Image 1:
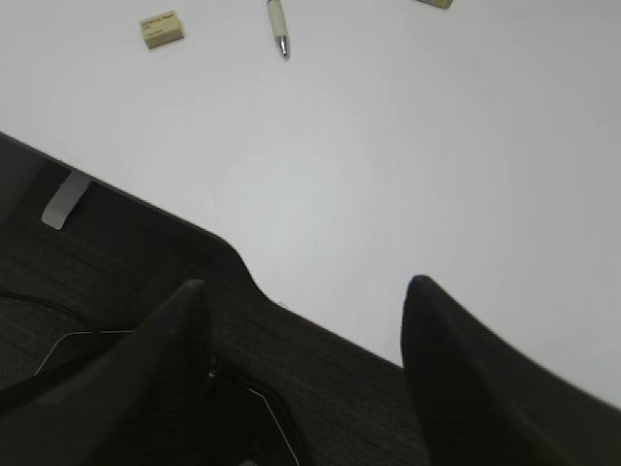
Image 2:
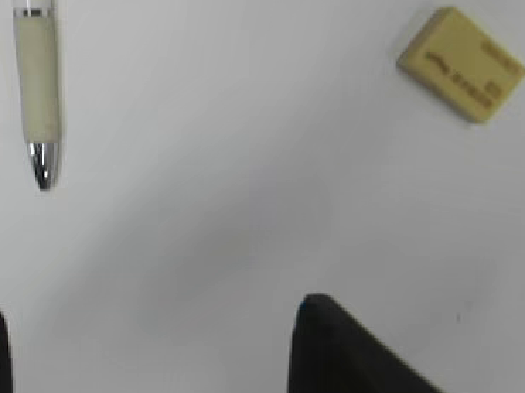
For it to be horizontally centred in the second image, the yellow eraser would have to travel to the left.
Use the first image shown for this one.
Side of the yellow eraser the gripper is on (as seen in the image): right
